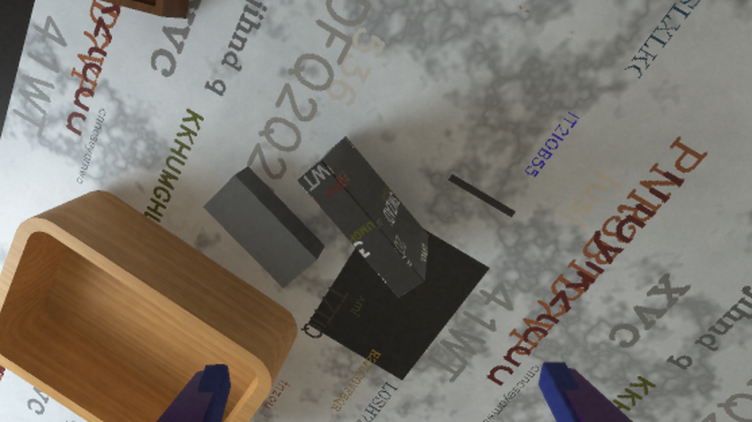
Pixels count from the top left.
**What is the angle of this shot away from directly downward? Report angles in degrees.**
21°

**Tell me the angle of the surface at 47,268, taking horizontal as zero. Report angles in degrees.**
90°

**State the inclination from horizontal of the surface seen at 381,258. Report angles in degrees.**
0°

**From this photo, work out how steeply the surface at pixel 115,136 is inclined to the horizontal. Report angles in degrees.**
0°

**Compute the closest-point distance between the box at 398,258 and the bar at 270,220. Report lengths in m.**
0.040 m

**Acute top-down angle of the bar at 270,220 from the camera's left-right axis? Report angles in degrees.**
47°

